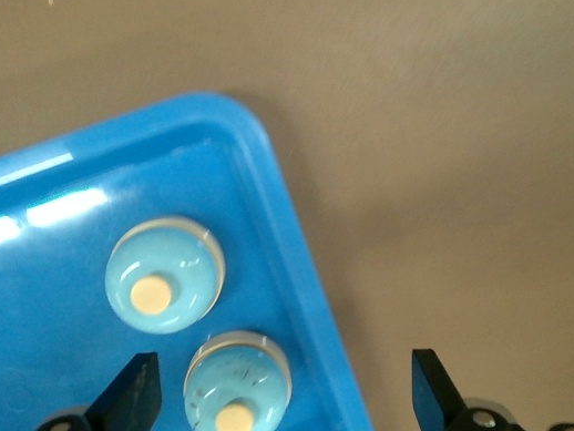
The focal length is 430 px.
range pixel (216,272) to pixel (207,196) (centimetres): 4
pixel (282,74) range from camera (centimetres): 25
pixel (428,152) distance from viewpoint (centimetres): 26
